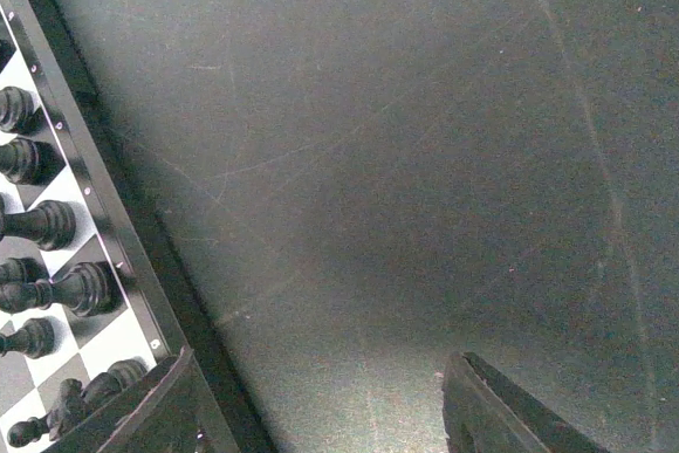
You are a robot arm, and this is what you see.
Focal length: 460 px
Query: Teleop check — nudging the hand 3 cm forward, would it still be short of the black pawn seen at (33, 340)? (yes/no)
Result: yes
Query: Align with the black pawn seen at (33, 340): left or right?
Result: left
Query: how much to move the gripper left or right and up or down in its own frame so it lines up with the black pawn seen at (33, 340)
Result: 10.8 cm to the left and 4.5 cm down
